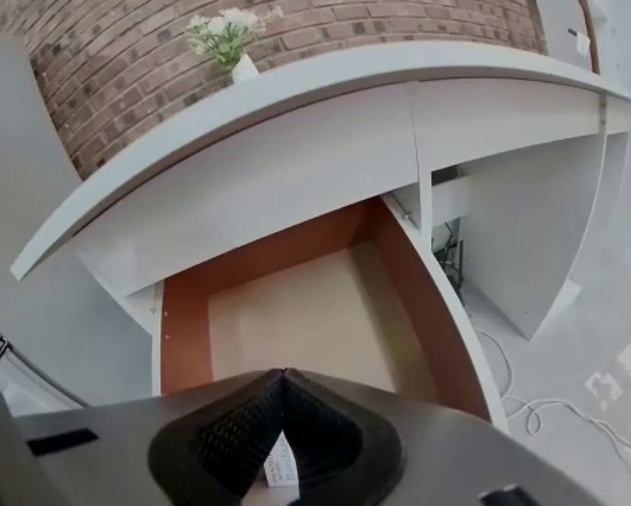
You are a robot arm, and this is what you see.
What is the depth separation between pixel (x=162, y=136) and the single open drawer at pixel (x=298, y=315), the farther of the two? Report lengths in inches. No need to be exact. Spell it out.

Eight inches.

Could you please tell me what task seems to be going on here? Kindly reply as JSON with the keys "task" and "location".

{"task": "using a gripper to put something into a drawer or take something out of it", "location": "white desk"}

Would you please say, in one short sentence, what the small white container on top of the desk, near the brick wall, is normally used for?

It is normally used to hold flowers.

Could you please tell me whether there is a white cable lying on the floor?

Yes, on the right side.

